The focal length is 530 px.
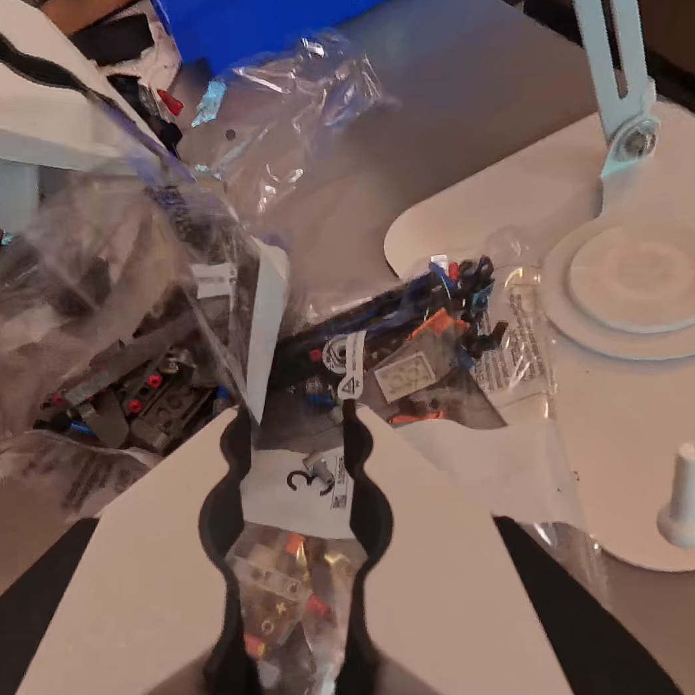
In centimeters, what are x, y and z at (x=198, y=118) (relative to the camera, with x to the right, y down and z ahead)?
(-11.4, -16.0, 43.2)

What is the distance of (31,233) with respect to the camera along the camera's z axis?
170 millimetres

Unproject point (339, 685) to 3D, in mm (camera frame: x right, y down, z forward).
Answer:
(-3, 124, 174)

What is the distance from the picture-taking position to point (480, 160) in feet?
1.14

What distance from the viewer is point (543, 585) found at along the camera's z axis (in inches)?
3.07

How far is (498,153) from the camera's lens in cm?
34.9

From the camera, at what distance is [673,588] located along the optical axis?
0.610 feet

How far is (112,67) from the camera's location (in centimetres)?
54.0

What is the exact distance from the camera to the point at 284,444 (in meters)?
0.23

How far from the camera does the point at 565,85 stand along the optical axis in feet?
1.22

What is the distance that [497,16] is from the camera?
434 millimetres

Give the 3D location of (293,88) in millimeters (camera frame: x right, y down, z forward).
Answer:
(-34, -137, 337)
